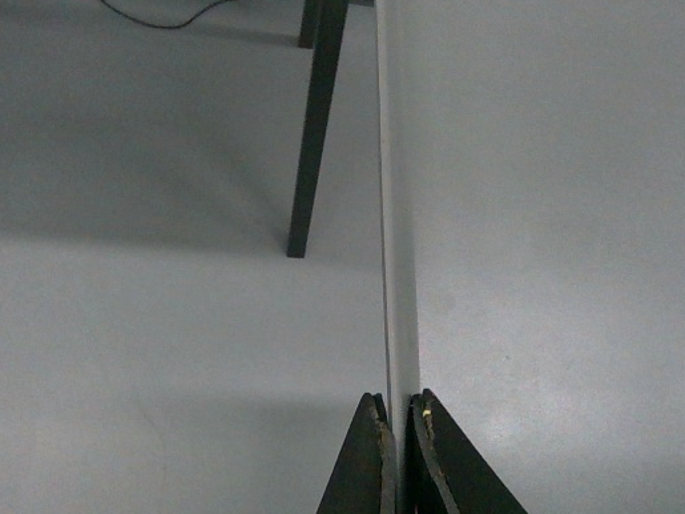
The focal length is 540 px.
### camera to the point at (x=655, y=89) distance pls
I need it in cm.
14.1 centimeters.

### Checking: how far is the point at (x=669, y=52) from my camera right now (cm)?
14.6 centimeters.

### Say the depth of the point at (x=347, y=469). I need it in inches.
2.9 inches.

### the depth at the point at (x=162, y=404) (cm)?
92.1 centimeters.

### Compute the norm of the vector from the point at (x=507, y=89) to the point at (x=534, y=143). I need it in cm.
1.5 centimeters.

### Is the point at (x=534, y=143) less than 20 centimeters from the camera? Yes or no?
Yes.

